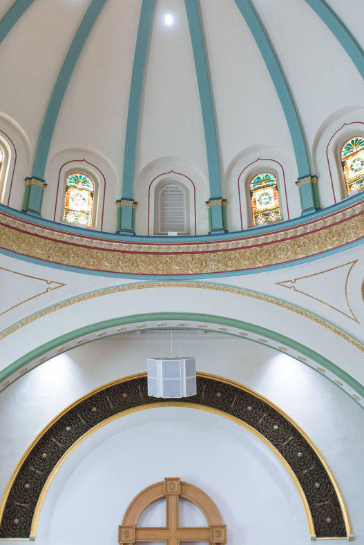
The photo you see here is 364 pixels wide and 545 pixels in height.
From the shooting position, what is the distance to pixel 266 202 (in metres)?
12.8

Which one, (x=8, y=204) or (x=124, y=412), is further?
(x=124, y=412)

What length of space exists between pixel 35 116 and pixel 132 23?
2.76m

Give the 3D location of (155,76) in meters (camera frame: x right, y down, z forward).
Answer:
(-0.56, -4.19, 12.88)

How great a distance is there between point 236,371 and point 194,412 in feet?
4.43

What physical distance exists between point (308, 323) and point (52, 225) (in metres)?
5.22

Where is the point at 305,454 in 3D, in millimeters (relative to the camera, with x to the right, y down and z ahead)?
(2710, 3981, 13672)

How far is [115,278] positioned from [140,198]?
2.10 m

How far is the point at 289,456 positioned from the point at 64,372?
17.6 ft

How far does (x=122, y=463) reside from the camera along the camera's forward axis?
13993mm

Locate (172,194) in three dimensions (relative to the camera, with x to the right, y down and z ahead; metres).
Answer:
(-0.21, -1.72, 13.38)

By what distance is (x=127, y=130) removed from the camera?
12864mm

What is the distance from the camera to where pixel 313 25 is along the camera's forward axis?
11803 millimetres

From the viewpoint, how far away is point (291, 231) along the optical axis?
11736 millimetres

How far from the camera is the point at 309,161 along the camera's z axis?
1229 centimetres

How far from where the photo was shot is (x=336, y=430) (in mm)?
13668

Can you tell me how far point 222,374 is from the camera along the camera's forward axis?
14219 millimetres

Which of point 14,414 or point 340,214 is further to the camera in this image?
point 14,414

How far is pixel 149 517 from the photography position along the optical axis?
538 inches

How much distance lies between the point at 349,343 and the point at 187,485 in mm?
5233

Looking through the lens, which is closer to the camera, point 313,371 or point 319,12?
point 319,12
